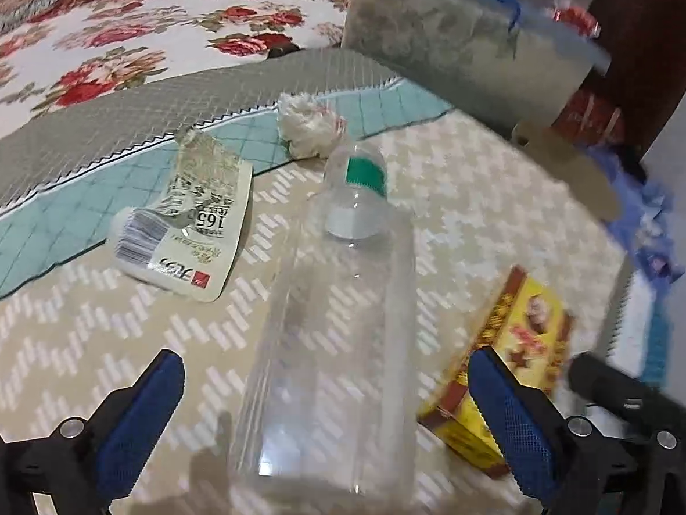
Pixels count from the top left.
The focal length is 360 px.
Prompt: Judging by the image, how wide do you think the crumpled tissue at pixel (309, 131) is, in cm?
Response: 5.2

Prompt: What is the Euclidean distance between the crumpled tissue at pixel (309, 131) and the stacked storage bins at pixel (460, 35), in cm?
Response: 38.8

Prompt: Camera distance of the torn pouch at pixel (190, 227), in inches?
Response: 7.9

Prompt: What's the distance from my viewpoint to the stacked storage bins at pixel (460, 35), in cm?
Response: 44.7

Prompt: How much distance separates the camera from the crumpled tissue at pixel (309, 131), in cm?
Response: 24.8

